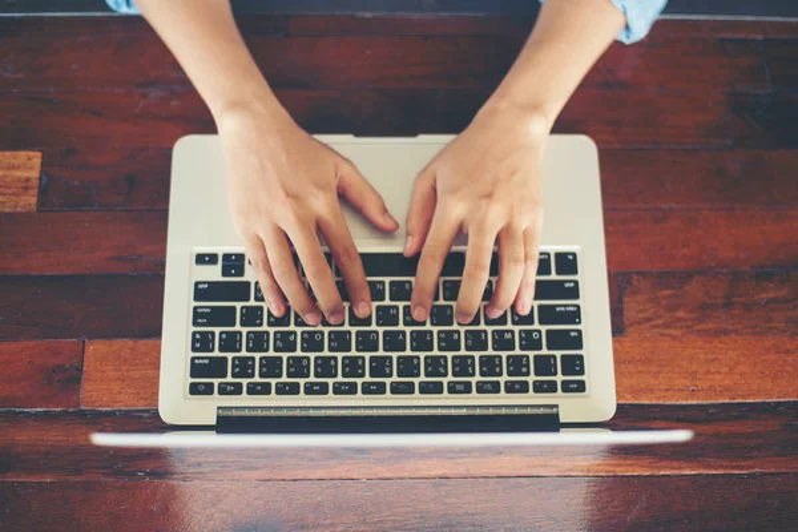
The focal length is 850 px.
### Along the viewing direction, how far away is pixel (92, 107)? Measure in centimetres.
69.9

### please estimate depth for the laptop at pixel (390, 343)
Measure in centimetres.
61.9

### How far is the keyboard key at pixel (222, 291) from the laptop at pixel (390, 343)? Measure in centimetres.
12.8

